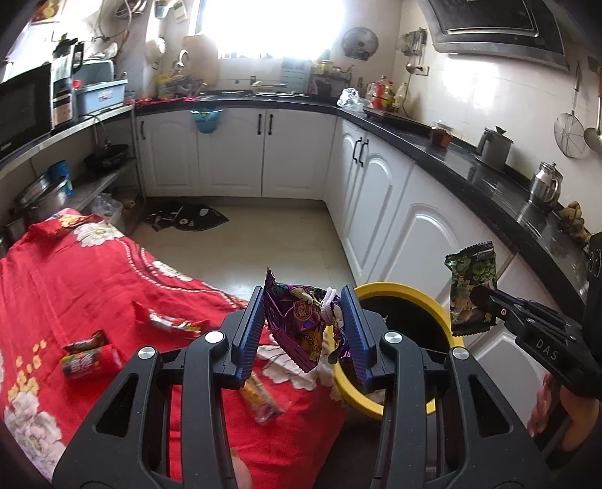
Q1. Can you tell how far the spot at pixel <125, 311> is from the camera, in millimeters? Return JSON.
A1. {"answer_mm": 244}

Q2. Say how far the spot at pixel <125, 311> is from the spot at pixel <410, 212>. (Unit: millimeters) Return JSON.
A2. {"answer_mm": 682}

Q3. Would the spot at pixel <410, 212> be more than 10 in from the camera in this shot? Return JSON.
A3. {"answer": true}

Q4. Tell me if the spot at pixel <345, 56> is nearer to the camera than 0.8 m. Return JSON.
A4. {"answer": false}

